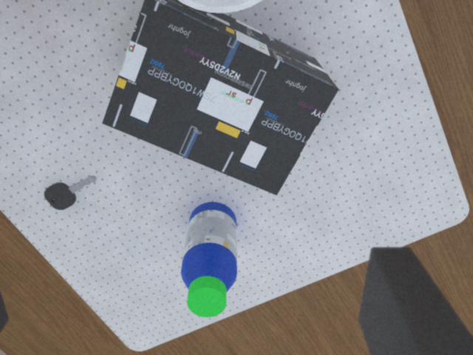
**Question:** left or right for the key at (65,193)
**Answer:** Left!

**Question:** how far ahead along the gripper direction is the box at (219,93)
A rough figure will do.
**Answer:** 20 centimetres more.

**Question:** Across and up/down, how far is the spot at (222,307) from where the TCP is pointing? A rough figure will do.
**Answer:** It needs 0 centimetres to the right and 18 centimetres down.

